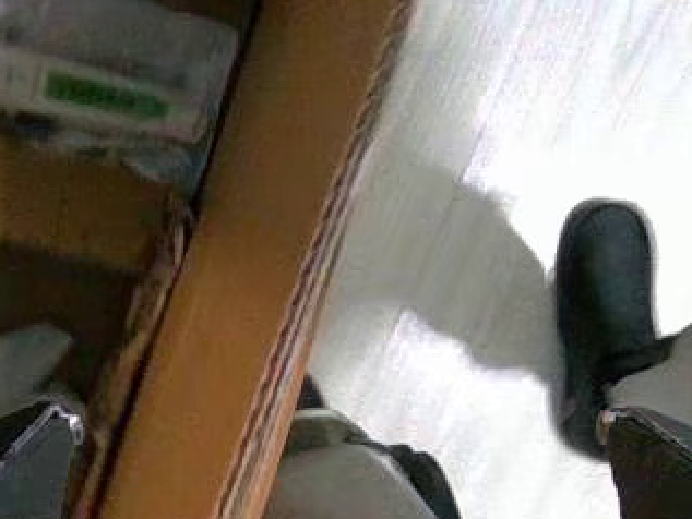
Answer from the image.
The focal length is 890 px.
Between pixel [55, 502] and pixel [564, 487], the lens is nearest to pixel [55, 502].
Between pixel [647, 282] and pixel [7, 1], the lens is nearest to pixel [7, 1].
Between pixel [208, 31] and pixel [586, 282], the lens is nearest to pixel [208, 31].
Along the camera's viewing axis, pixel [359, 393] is sixty-one centimetres out.
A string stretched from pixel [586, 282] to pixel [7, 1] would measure thirty-nine centimetres.
